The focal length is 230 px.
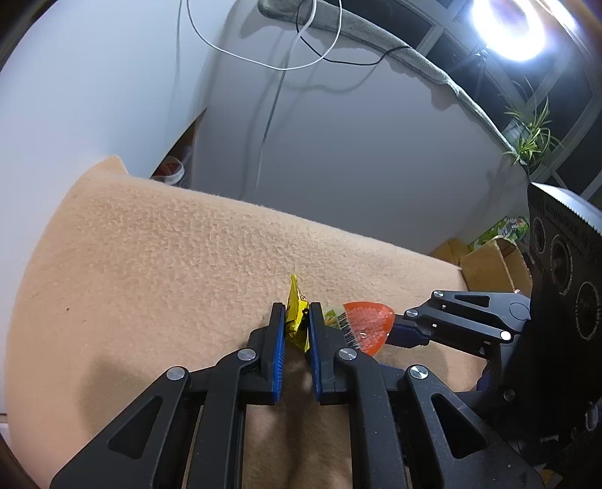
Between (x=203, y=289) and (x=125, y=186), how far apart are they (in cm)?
10.3

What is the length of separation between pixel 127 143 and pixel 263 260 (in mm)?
218

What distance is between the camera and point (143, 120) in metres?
0.20

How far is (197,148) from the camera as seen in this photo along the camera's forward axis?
1.790 feet

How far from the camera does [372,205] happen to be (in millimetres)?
705

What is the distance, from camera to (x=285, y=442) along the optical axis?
95 millimetres

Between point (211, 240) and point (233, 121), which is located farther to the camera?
point (233, 121)

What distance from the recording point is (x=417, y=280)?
0.20 meters

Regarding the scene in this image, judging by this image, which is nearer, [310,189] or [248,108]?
[248,108]

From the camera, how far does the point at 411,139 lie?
1.612ft

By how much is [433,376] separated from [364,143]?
0.57 meters

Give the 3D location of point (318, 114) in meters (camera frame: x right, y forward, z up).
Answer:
(0.049, 0.469, 0.311)

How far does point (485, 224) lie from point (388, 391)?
3.345 ft

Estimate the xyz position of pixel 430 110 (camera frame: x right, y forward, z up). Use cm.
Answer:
(32.3, 41.2, 33.6)

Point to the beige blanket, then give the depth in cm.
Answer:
[169, 263], 12.3 cm

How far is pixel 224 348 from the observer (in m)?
0.11

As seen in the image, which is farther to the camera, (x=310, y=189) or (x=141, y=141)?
(x=310, y=189)

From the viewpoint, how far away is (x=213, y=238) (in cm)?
14.2
